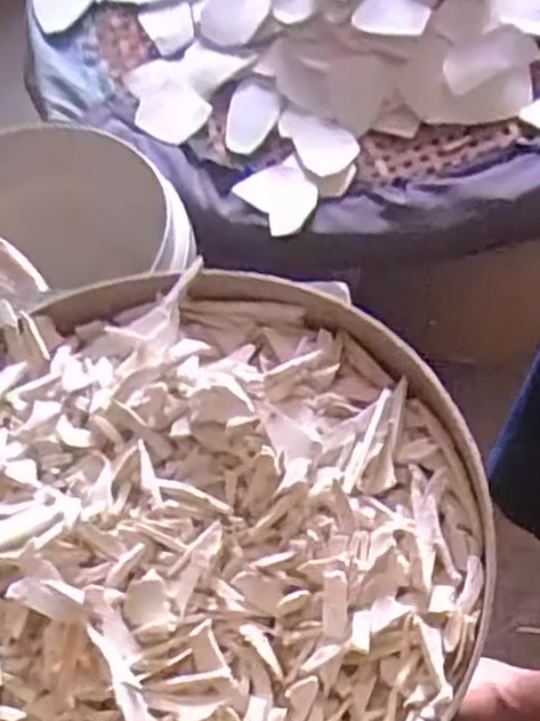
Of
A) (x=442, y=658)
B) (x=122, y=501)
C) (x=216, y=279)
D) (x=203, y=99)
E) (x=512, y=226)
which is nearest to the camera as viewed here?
(x=442, y=658)

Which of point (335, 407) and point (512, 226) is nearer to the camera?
point (335, 407)

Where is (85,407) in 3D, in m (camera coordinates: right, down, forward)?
(-0.089, 0.026, 0.419)

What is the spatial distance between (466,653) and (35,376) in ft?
0.85

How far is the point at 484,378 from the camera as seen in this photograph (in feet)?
3.48

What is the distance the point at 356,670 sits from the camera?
0.35 meters

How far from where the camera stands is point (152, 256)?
88.2 centimetres

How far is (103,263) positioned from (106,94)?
228 millimetres

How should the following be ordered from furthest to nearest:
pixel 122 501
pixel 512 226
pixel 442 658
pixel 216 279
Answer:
1. pixel 512 226
2. pixel 216 279
3. pixel 122 501
4. pixel 442 658

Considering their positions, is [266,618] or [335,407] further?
[335,407]

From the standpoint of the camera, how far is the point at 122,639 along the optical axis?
0.35 m

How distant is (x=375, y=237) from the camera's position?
0.84m

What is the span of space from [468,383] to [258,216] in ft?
1.21

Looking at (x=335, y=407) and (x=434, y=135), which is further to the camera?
(x=434, y=135)

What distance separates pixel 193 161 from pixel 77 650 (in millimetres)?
663

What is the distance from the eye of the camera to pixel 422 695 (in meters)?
0.33

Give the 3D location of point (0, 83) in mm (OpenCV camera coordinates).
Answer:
(-402, -405, 1439)

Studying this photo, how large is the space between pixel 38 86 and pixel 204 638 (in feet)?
2.77

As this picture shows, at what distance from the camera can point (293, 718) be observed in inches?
13.44

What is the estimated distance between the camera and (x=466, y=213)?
800 millimetres

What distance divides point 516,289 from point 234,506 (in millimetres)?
617

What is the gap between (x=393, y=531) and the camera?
14.61 inches

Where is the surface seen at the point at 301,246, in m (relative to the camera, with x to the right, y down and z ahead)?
(0.036, -0.108, 0.863)
